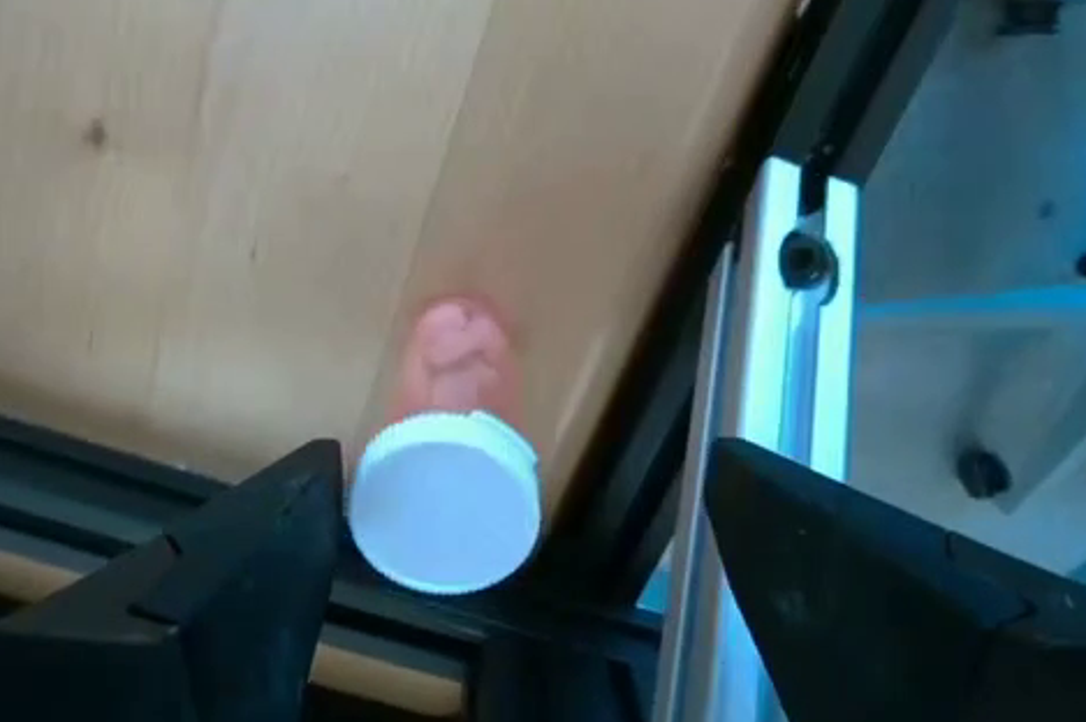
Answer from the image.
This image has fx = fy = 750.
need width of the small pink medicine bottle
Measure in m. 0.022
